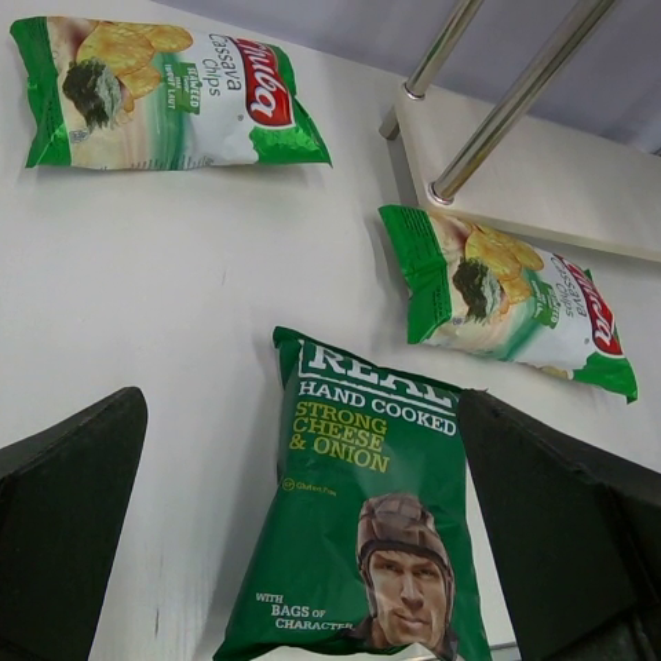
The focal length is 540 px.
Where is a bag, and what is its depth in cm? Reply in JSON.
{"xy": [126, 95], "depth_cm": 44.7}
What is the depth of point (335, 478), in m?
0.361
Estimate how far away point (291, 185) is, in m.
0.578
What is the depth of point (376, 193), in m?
0.621
